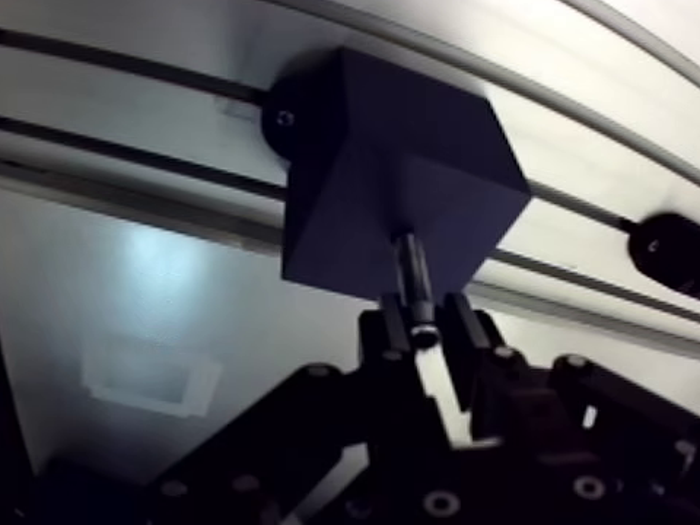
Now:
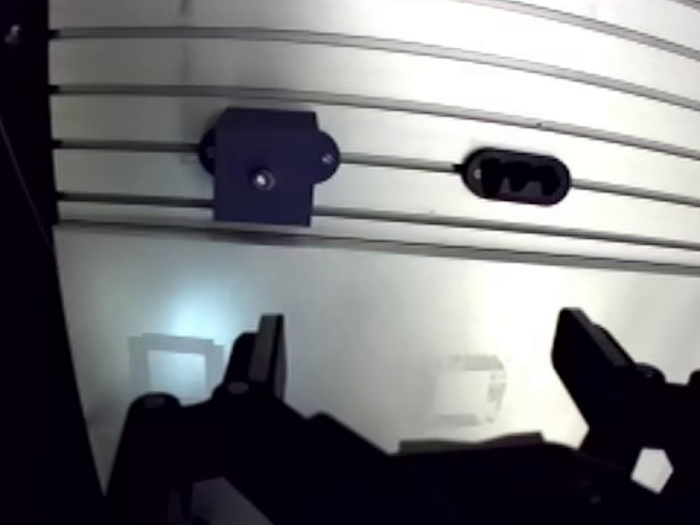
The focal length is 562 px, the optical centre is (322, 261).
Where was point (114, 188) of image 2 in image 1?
[87, 128]
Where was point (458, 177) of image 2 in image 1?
[623, 236]
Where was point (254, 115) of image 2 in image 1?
[399, 94]
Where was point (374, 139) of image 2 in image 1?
[550, 161]
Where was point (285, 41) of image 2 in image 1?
out of view
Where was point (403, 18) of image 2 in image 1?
[679, 7]
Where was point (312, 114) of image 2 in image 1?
[486, 102]
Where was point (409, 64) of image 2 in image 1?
[651, 77]
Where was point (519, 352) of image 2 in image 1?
hidden
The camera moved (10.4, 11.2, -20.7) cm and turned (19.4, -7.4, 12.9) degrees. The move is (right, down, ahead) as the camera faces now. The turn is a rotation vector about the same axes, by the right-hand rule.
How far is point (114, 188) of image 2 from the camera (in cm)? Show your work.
In image 1: (87, 128)
Lens distortion: too large to triangulate
Estimated depth ≈ 47.7 cm
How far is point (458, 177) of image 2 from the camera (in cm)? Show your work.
In image 1: (623, 236)
Lens distortion: too large to triangulate
Estimated depth ≈ 48.0 cm
